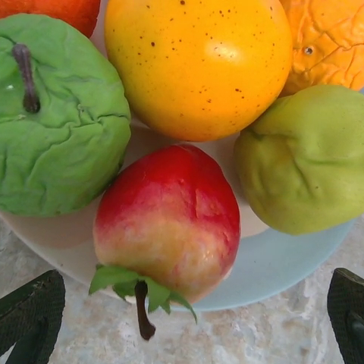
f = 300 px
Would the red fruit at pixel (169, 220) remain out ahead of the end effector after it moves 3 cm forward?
No.
